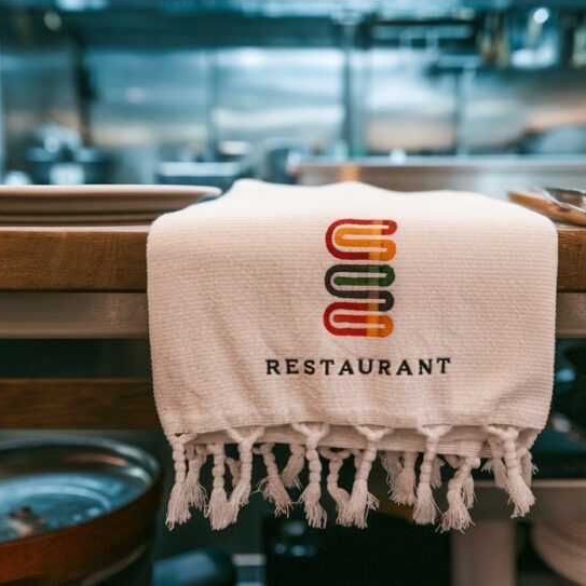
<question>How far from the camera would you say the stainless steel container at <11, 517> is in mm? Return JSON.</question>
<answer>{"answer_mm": 748}</answer>
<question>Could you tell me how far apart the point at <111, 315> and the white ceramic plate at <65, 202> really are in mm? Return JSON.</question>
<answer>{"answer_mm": 115}</answer>
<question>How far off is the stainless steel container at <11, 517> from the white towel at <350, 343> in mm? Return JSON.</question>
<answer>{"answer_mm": 432}</answer>
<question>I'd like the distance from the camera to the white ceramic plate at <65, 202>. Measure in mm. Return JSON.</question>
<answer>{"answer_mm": 633}</answer>
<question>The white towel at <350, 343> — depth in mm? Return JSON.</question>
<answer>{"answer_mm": 570}</answer>
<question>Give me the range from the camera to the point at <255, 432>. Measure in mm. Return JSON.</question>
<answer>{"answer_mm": 578}</answer>
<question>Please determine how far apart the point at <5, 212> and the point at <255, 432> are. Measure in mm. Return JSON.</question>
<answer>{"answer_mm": 292}</answer>
